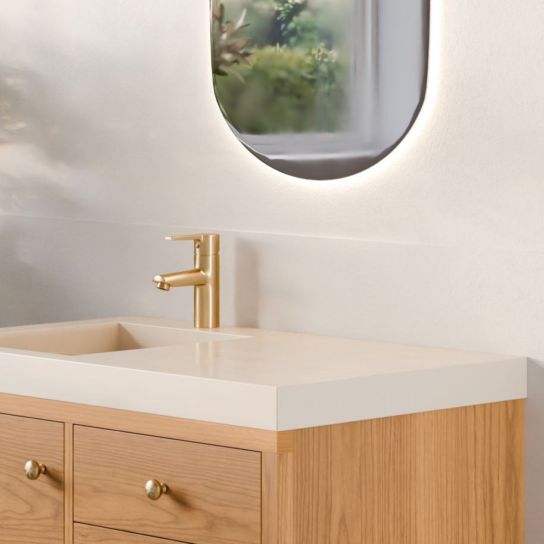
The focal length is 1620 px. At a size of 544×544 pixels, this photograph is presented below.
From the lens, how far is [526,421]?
2.44 meters

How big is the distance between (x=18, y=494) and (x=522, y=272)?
82 centimetres

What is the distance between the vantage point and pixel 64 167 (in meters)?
3.08

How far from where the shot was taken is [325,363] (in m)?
2.32

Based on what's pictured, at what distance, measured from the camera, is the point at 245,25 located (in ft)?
9.06

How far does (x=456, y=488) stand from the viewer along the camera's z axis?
7.58 ft

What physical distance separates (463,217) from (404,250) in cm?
12

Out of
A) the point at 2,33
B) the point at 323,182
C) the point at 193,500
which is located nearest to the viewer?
the point at 193,500

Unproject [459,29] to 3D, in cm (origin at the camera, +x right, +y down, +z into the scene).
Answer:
(28, -37, 251)

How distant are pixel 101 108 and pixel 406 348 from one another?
83cm

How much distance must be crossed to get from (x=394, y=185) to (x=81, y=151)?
73 centimetres

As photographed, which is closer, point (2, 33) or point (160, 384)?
point (160, 384)

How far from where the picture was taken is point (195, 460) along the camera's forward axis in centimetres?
216

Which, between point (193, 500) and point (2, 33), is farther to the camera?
point (2, 33)

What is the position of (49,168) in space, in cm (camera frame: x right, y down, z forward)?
(-43, -20, 311)

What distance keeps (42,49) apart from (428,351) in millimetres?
1072

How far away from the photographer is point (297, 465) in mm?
2086

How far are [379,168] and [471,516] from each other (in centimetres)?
59

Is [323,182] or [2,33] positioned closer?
[323,182]

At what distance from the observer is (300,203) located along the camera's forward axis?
271 cm

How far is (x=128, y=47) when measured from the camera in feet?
9.73

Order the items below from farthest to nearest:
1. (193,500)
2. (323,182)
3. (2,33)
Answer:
(2,33) → (323,182) → (193,500)

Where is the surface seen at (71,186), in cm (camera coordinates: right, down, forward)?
(-38, -16, 307)
